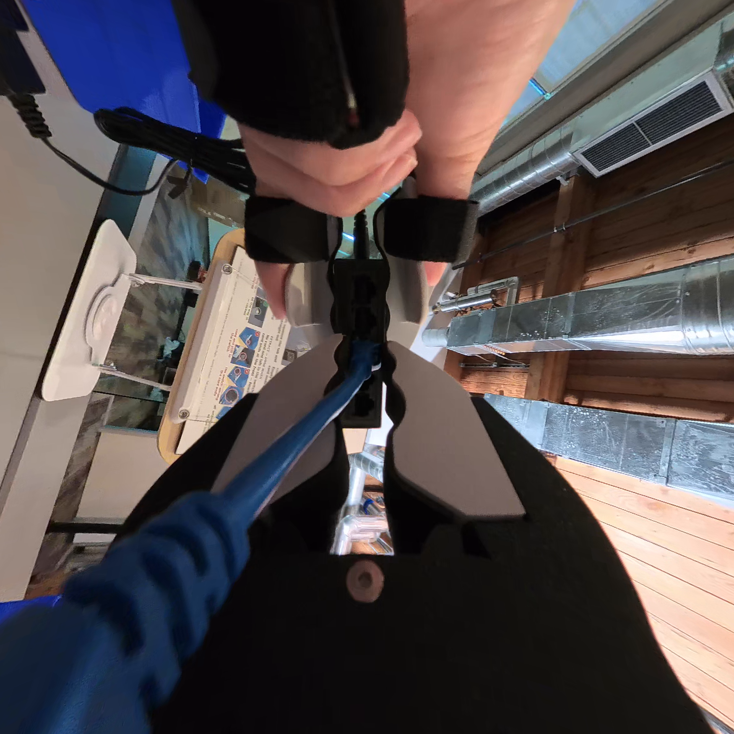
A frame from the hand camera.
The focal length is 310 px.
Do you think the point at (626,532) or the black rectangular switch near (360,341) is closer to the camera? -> The black rectangular switch near (360,341).
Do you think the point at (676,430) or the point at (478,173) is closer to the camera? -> The point at (676,430).
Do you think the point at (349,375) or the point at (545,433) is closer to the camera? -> The point at (349,375).
